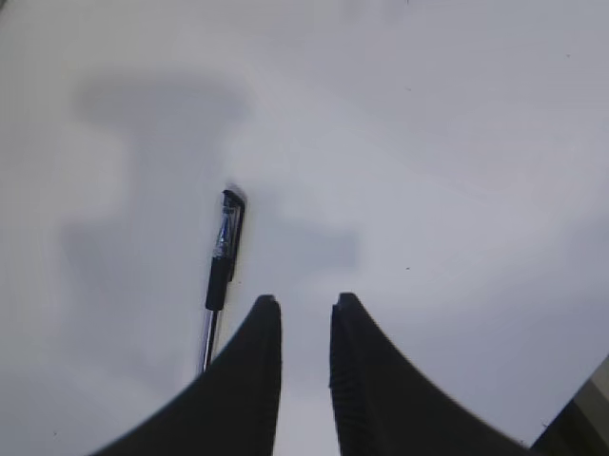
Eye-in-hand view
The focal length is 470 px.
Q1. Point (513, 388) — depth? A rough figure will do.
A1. Roughly 25 cm.

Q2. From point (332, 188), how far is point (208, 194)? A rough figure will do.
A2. Approximately 7 cm.

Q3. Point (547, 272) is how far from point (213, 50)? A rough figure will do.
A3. About 21 cm.

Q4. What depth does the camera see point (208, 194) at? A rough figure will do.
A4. Approximately 27 cm.

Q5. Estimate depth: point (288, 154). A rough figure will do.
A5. Looks like 26 cm.

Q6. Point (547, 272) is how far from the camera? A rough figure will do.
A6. Somewhere near 24 cm.

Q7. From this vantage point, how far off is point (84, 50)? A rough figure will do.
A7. Roughly 27 cm from the viewpoint.

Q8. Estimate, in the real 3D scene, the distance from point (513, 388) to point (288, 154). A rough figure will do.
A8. Around 18 cm, point to point.

